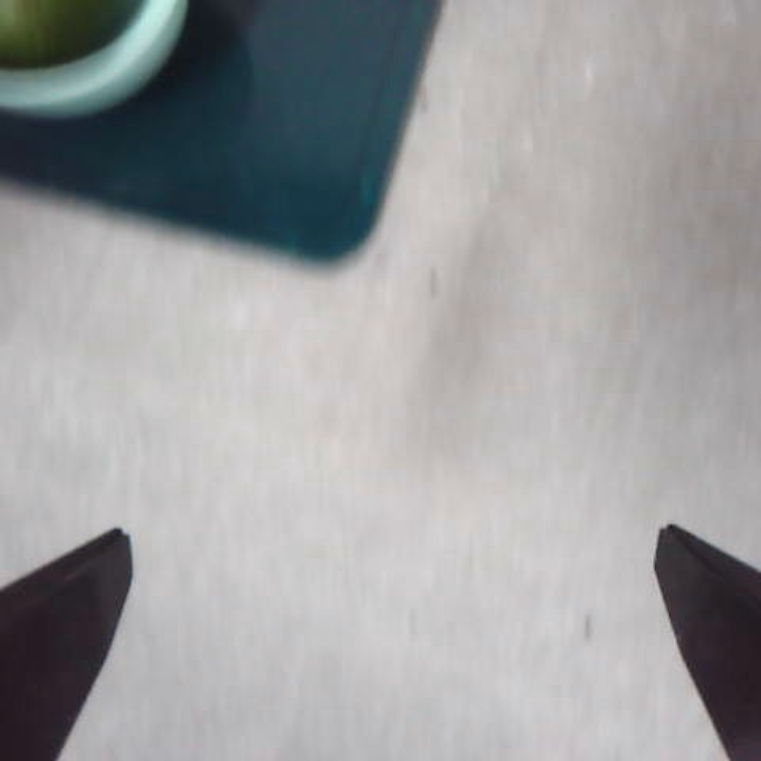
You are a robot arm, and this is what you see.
How distant is the bowl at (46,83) from the gripper fingertips in inches?
Answer:
9.4
What distance separates the avocado from the camera in inches?
Answer:
10.7
How far is it, along the gripper's heading, from the fingertips to the tray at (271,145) in inches?
Answer:
9.0
sideways move needed to align with the avocado in inches? Positive means right.
Answer:
-5.5
Relative to the gripper, how far over to the left or right is the tray in inches? Count right as positive.
Answer:
-2.1
What is the vertical displacement of the tray from the gripper axis in the tool frame in inches? Positive means down.
Answer:
-2.1
in gripper frame, up/down to the avocado in inches? Count down as positive.
Answer:
-3.9
